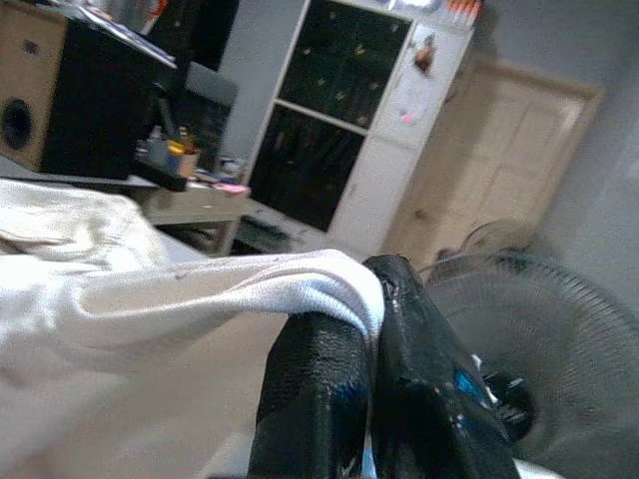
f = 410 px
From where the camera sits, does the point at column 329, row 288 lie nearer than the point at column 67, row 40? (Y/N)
Y
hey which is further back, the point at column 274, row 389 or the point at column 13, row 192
The point at column 13, row 192
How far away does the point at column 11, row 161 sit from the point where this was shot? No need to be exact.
~953 mm
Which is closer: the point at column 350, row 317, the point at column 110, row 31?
The point at column 350, row 317
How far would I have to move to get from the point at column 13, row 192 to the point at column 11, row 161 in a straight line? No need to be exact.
~502 mm
